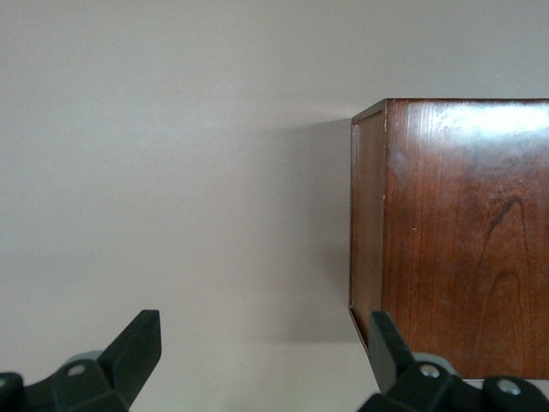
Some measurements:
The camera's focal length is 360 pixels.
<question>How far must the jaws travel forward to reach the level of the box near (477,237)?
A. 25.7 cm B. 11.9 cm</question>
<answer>A</answer>
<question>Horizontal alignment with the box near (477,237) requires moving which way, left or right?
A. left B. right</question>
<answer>B</answer>
